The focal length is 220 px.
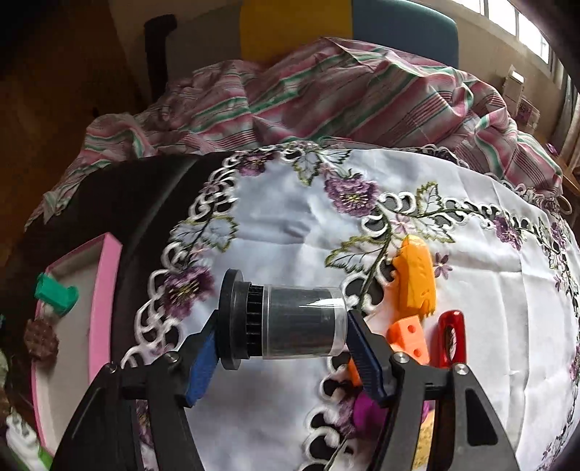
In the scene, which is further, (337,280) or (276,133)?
(276,133)

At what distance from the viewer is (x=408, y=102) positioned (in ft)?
0.899

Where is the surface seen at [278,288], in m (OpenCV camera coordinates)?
(-0.003, 0.017, 0.106)

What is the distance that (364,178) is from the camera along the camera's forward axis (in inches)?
9.71

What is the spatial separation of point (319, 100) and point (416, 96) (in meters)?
0.197

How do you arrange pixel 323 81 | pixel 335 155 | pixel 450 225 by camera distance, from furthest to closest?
pixel 323 81 → pixel 335 155 → pixel 450 225

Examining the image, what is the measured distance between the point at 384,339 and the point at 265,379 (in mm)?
104

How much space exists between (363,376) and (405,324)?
0.087m

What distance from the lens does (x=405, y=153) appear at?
0.838ft

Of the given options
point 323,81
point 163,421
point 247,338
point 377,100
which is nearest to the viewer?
point 163,421

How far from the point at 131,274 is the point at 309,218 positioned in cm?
20.9

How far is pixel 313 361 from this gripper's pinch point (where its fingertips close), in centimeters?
5.7

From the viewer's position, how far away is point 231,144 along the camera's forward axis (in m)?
0.426

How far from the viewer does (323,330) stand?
0.330ft

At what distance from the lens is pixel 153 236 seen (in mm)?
237

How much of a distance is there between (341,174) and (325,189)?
3.3cm

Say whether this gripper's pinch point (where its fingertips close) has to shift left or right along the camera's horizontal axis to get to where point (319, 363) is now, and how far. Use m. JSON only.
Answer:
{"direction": "right", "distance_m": 0.025}

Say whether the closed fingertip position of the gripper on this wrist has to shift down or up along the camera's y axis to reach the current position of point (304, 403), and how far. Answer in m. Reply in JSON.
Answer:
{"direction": "down", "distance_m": 0.075}

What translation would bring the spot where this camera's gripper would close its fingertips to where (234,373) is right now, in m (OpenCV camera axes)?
(-0.040, 0.058, 0.024)

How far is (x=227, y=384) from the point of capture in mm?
148

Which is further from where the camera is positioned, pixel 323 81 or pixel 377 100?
pixel 323 81

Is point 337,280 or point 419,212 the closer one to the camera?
point 337,280

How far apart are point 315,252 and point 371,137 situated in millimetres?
287

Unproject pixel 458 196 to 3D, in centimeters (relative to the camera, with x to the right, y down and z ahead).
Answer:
(22.8, -7.4, 22.0)

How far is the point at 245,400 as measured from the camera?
141 mm

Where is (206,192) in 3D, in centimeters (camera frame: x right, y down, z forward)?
(-9.8, -7.6, 26.0)

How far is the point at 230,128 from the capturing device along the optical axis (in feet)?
1.363
